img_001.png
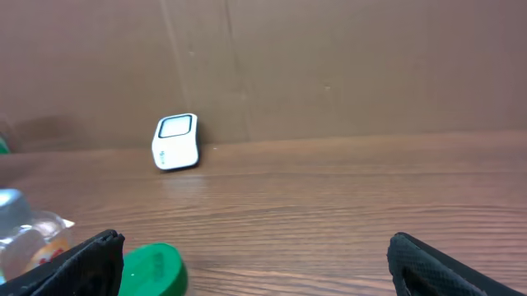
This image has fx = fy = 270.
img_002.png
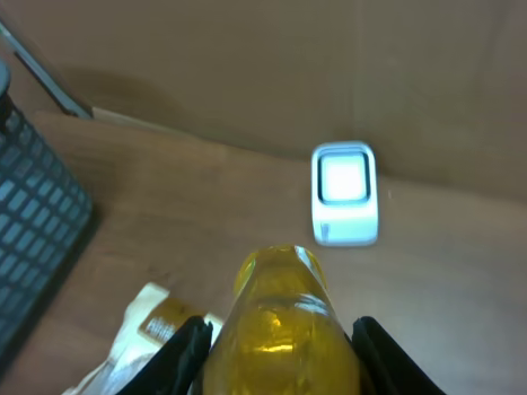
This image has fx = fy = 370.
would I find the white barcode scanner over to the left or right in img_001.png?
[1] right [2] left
[2] left
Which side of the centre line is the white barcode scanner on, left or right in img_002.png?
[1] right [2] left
[1] right
